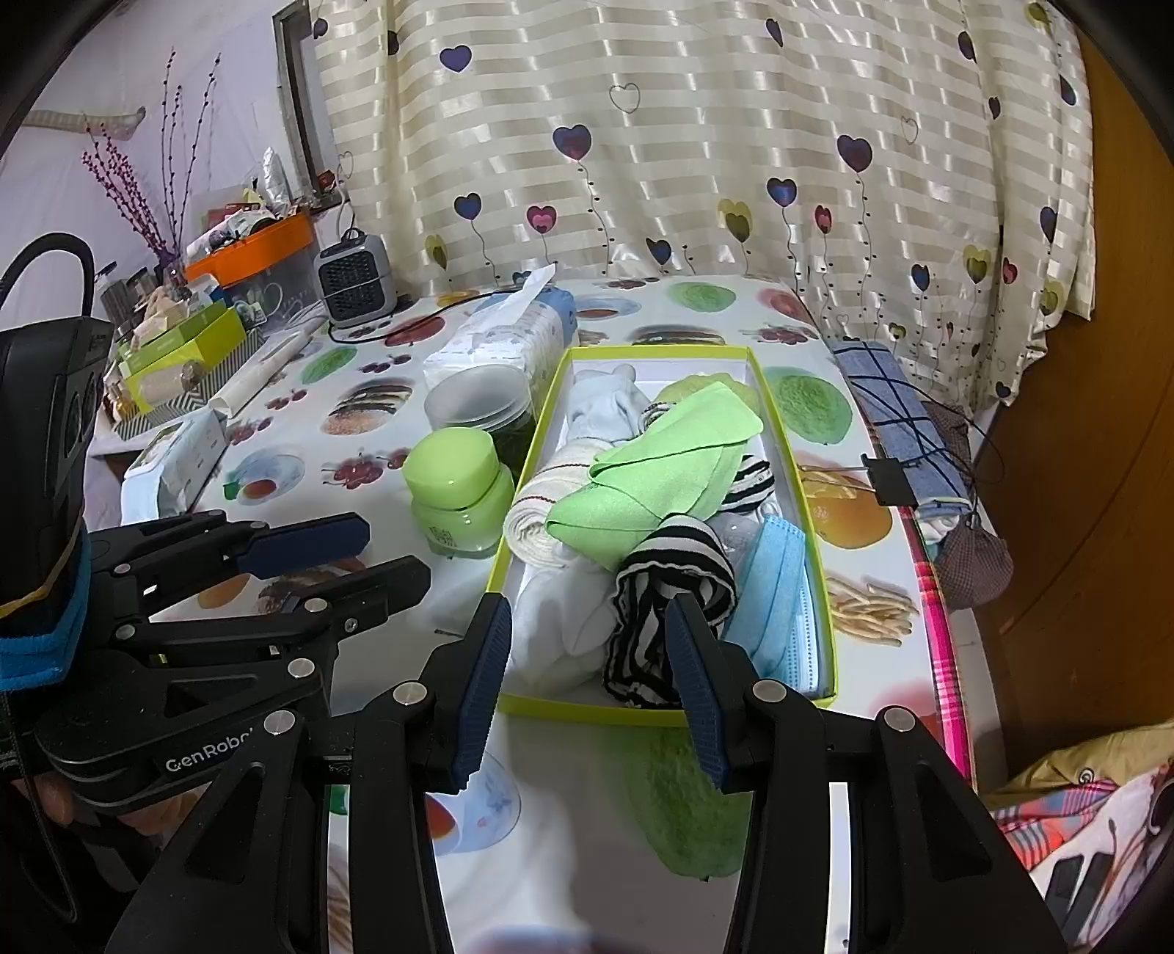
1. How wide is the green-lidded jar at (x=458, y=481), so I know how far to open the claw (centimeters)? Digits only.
5.8
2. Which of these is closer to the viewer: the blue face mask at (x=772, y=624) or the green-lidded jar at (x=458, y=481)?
blue face mask
